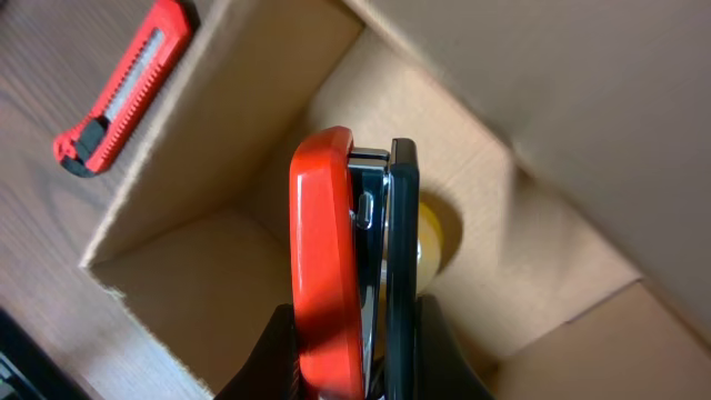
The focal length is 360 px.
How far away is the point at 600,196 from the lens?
162 mm

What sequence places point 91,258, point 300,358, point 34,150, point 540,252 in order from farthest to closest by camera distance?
1. point 34,150
2. point 540,252
3. point 91,258
4. point 300,358

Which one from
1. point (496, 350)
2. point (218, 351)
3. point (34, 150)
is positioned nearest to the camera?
point (218, 351)

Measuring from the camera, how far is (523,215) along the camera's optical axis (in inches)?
7.18

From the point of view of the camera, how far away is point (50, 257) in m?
0.30

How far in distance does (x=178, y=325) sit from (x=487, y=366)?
0.17 m

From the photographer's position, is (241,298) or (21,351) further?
(21,351)

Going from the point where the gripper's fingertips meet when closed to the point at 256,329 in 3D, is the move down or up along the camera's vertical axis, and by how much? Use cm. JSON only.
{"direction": "down", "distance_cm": 3.1}

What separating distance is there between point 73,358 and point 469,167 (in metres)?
0.39

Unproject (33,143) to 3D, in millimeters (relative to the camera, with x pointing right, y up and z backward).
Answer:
(-239, 41, -268)

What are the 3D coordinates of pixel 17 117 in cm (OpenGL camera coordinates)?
(-24.8, 6.0, -26.5)

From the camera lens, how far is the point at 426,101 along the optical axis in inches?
7.10

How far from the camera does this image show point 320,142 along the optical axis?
2.88 inches

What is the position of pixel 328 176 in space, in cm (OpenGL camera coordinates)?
(-0.4, 0.4, -6.8)

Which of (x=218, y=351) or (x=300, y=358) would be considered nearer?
(x=300, y=358)

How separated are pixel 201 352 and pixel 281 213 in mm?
90

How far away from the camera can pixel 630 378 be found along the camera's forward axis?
142 millimetres

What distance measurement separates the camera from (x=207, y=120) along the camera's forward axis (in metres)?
0.13

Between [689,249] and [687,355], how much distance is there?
5.1 centimetres

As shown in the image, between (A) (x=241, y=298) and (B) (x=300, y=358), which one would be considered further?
(A) (x=241, y=298)

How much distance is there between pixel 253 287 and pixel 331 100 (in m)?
0.11

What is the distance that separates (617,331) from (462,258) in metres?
0.07

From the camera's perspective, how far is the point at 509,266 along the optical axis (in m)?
0.19

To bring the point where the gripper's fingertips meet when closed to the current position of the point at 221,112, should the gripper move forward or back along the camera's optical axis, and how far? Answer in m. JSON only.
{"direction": "forward", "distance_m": 0.036}

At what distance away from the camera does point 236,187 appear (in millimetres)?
207

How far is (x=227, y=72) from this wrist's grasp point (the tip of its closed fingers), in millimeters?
87

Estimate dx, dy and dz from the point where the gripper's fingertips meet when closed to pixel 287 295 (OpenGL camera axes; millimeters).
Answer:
(-37, -21, -114)
